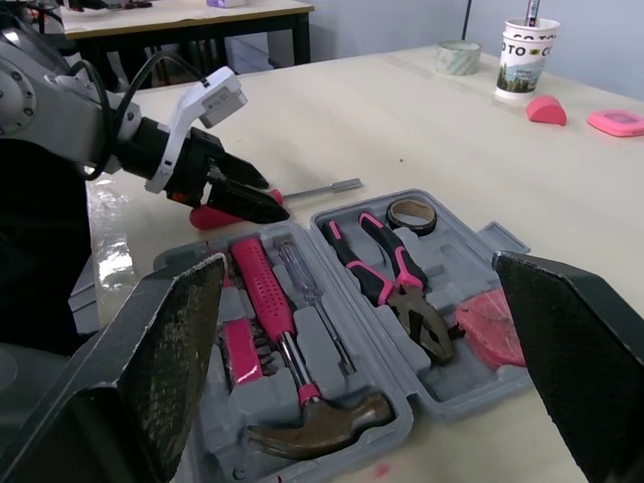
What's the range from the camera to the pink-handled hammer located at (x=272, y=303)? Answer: Estimated at 10.6 in.
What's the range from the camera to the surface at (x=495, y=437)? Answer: Estimated at 8.3 in.
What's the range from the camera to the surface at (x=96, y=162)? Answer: Estimated at 11.9 in.
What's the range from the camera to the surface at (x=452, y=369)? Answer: Estimated at 9.2 in.
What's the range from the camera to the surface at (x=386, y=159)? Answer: Estimated at 18.2 in.
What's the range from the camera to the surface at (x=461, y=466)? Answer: Estimated at 8.0 in.
